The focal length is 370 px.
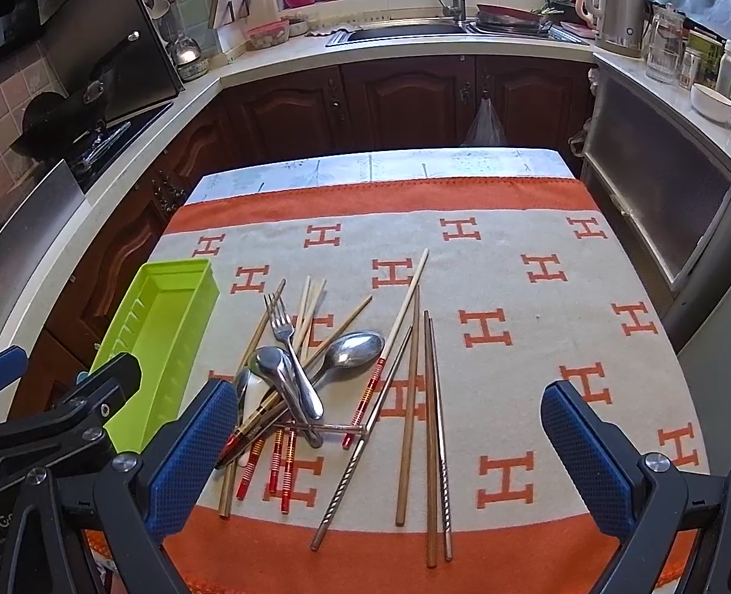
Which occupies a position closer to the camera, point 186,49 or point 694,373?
point 694,373

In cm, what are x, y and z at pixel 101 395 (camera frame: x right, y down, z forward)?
(-10.2, 3.8, 11.1)

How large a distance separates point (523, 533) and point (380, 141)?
1021 mm

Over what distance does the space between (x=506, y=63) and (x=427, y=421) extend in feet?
3.12

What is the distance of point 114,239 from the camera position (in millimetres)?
543

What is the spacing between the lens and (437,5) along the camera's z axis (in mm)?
1061

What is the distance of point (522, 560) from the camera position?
207mm

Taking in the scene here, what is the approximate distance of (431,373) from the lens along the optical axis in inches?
12.77

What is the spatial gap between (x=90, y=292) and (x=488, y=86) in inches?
41.43

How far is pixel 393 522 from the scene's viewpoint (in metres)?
0.25

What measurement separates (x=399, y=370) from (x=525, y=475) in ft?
0.49

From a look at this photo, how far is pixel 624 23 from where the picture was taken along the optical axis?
629 mm

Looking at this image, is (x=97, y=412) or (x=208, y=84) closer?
(x=97, y=412)

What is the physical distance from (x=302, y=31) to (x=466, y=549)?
1.52 metres

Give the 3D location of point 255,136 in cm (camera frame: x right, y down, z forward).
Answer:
(-34.1, -48.2, 100.9)

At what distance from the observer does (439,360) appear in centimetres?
33.4

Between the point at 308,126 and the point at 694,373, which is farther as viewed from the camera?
the point at 308,126

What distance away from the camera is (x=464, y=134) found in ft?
3.21

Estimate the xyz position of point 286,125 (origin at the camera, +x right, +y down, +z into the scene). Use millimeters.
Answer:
(-237, -499, 979)

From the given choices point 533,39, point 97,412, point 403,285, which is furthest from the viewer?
point 533,39

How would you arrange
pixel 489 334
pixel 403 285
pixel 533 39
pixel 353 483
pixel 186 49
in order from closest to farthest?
pixel 353 483
pixel 489 334
pixel 403 285
pixel 533 39
pixel 186 49

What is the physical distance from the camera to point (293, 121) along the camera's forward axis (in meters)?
0.97

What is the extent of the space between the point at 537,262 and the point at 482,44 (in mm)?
734
